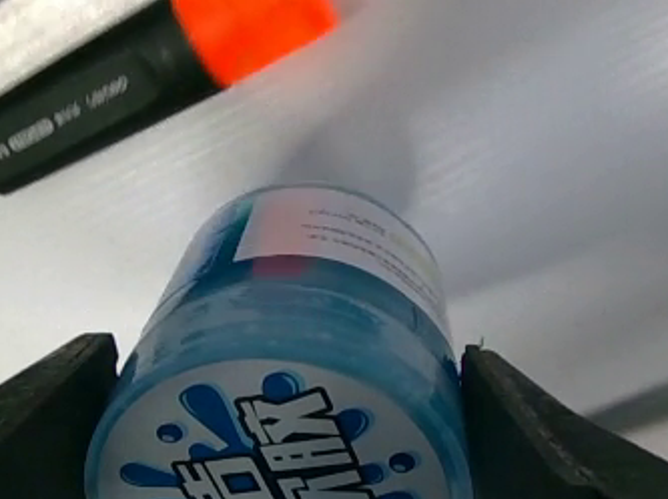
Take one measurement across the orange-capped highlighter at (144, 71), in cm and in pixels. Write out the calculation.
Physical span ≈ 2.5 cm
Edge pixels: (119, 22), (168, 117)
Span in the image = sqrt((168 - 119)^2 + (117 - 22)^2) = 107 px
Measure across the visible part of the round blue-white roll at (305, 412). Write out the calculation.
Physical span ≈ 5.5 cm
Edge pixels: (105, 412), (460, 412)
Span in the image = 460 - 105 = 355 px
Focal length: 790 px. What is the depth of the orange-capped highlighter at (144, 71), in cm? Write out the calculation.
Depth = focal length * physical span / span in the image = 790 * 2.5 / 107 = 18.5 cm
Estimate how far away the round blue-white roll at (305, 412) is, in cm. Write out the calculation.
Depth = focal length * physical span / span in the image = 790 * 5.5 / 355 = 12.2 cm
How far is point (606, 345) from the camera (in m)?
0.240
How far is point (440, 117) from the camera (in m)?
0.210
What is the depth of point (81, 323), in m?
0.246
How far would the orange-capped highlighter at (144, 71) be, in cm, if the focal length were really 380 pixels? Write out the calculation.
Depth = focal length * physical span / span in the image = 380 * 2.5 / 107 = 8.9 cm
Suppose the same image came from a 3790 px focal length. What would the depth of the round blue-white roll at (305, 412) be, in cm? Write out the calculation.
Depth = focal length * physical span / span in the image = 3790 * 5.5 / 355 = 58.7 cm
